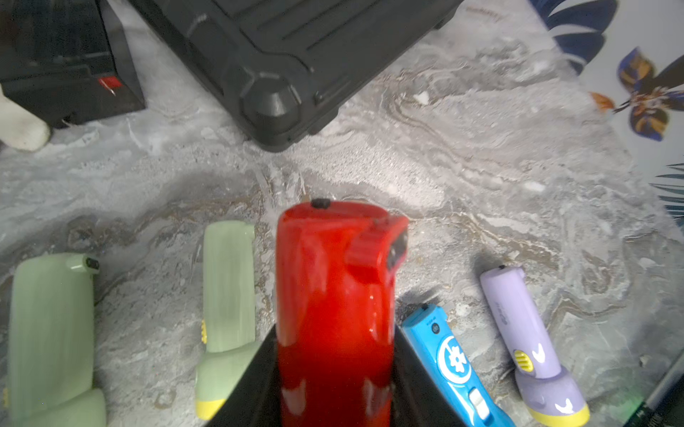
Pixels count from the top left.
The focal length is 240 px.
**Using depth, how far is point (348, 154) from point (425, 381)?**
approximately 215 mm

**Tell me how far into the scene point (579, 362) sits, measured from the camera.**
approximately 259 mm

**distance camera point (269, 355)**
approximately 77 mm

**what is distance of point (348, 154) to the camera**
approximately 259 mm

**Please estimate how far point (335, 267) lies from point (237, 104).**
approximately 166 mm

